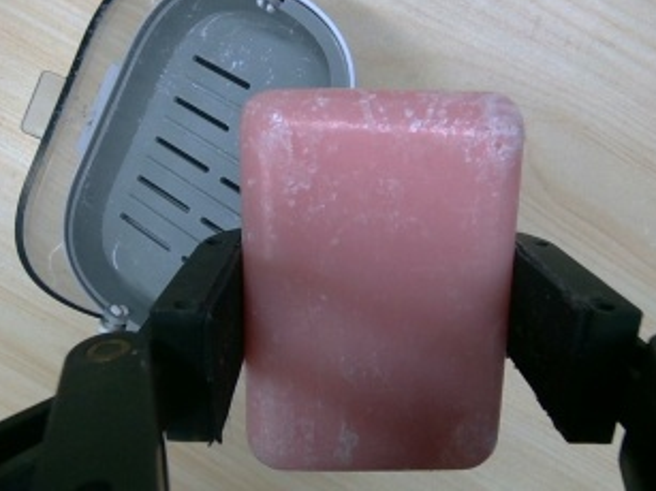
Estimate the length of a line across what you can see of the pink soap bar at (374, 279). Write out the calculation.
Physical size ≈ 4.8 cm
Opposite edges: (246, 279), (509, 279)
Size in pixels = 509 - 246 = 263 px
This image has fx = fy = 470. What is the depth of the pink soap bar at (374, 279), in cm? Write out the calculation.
Depth = focal length * physical size / size in pixels = 470 * 4.8 / 263 = 8.6 cm
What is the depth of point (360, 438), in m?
0.087
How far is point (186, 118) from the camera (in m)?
0.166
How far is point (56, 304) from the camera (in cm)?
21.7
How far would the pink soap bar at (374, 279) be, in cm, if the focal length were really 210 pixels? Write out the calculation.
Depth = focal length * physical size / size in pixels = 210 * 4.8 / 263 = 3.8 cm
